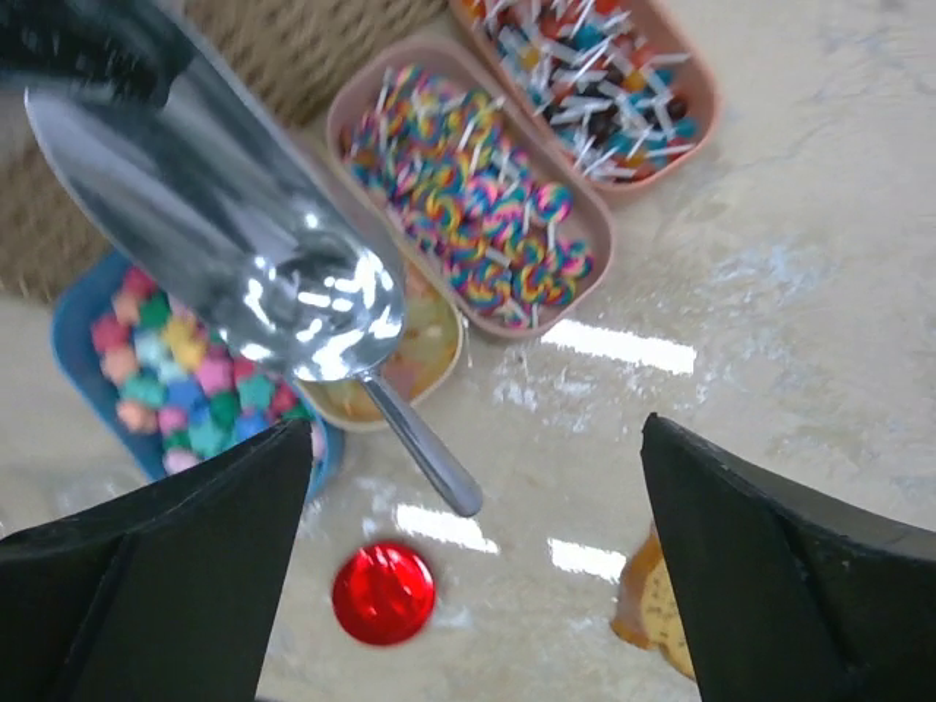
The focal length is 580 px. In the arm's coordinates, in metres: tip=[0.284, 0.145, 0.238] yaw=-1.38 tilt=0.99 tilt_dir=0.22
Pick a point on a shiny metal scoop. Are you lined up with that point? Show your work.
Shiny metal scoop: at (196, 186)
Spot straight below the gripper: (492, 427)
Gap right in the picture ~ -0.074 m
Gap up in the picture ~ 0.064 m
Picture right, in the arm's axes = (cos(yaw), sin(yaw)) = (cos(-1.38), sin(-1.38)) = (0.190, -0.982)
Picture up, in the arm's axes = (-sin(yaw), cos(yaw)) = (0.982, 0.190)
Move = gap right * picture right + gap up * picture up = -0.074 * (0.190, -0.982) + 0.064 * (0.982, 0.190) = (0.049, 0.085) m
New position = tip + move = (0.284, 0.145) + (0.049, 0.085) = (0.333, 0.230) m
Length of the move = sqrt(0.049**2 + 0.085**2) = 0.098 m
Lined up (within 0.02 m)? 0.098 >= 0.02, so no
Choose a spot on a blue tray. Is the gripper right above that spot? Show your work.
Blue tray: at (85, 300)
Spot straight below the gripper: (492, 427)
Gap right in the picture ~ -0.251 m
Gap up in the picture ~ 0.077 m
Picture right, in the arm's axes = (cos(yaw), sin(yaw)) = (cos(-1.38), sin(-1.38)) = (0.190, -0.982)
Picture up, in the arm's axes = (-sin(yaw), cos(yaw)) = (0.982, 0.190)
Move = gap right * picture right + gap up * picture up = -0.251 * (0.190, -0.982) + 0.077 * (0.982, 0.190) = (0.028, 0.261) m
New position = tip + move = (0.284, 0.145) + (0.028, 0.261) = (0.312, 0.406) m
Length of the move = sqrt(0.028**2 + 0.261**2) = 0.262 m
Lined up (within 0.02 m)? 0.262 >= 0.02, so no
